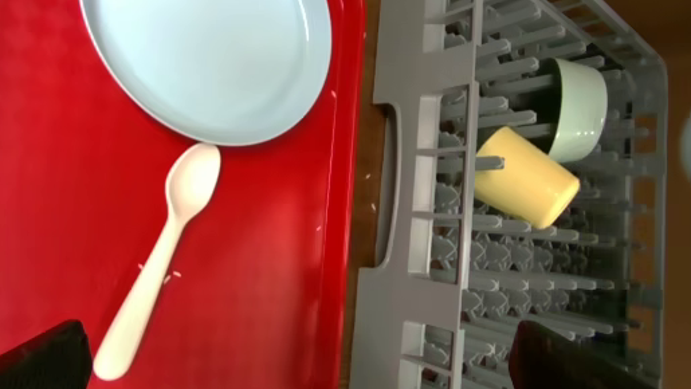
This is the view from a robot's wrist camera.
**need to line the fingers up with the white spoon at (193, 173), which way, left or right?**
left

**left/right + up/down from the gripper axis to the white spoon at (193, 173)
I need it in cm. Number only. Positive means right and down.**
(-7.4, 4.7)

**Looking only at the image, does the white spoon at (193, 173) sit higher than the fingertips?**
yes

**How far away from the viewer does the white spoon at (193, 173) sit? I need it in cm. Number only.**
29.2

